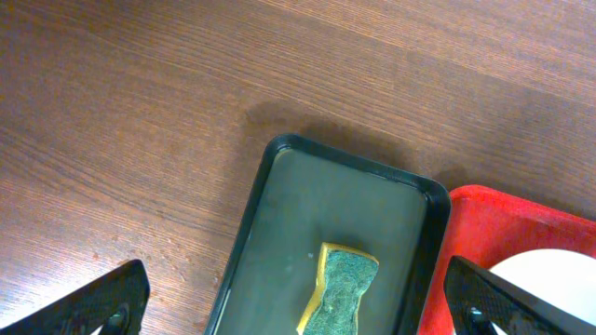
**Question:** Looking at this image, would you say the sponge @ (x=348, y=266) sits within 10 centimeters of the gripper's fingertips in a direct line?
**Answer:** no

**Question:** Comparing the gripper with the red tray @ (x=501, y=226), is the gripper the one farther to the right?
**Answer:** no

